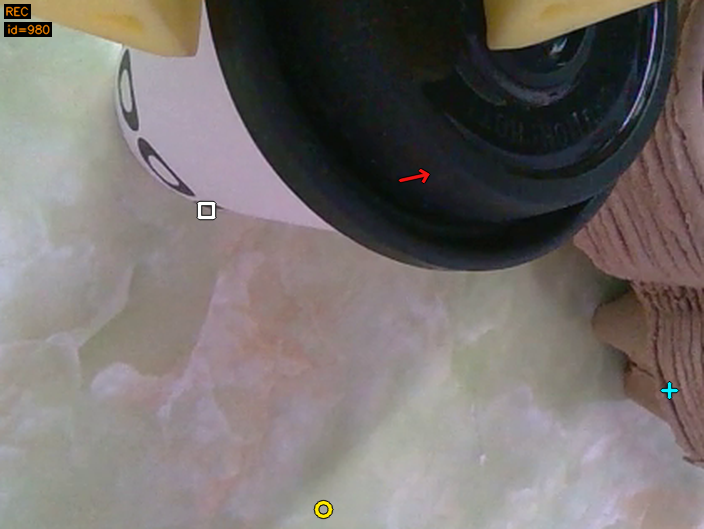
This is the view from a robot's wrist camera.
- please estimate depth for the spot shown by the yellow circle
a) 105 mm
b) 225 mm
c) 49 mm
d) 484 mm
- b) 225 mm
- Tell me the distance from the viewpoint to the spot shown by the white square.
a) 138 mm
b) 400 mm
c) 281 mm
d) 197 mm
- d) 197 mm
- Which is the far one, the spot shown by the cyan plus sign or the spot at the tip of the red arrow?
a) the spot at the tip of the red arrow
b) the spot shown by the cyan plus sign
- b) the spot shown by the cyan plus sign
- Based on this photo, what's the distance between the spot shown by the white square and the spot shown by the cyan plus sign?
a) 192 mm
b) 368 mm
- a) 192 mm
